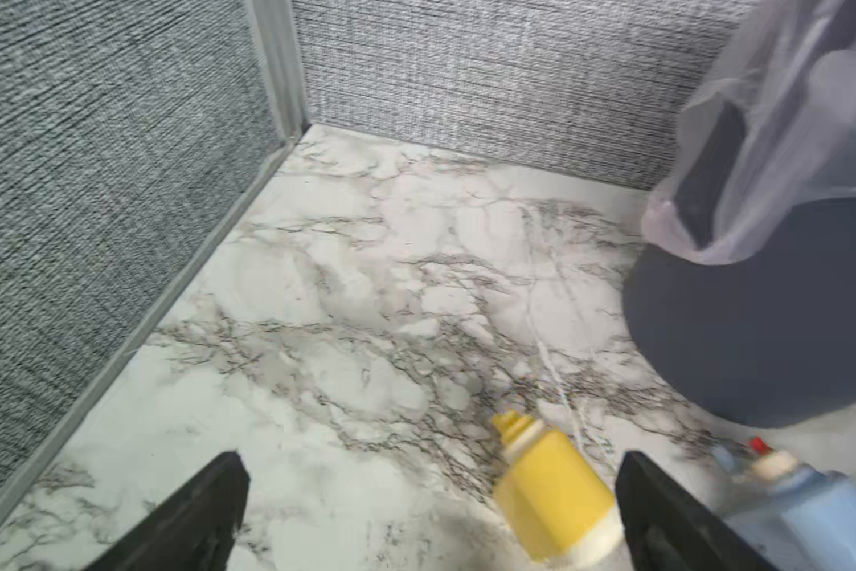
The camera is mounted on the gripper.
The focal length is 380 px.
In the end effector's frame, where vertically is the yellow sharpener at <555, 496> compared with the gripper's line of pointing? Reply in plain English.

Move 4.9 inches down.

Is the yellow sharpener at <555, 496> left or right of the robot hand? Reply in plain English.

Easy: right.

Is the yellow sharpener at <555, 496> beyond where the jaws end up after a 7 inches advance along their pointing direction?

no

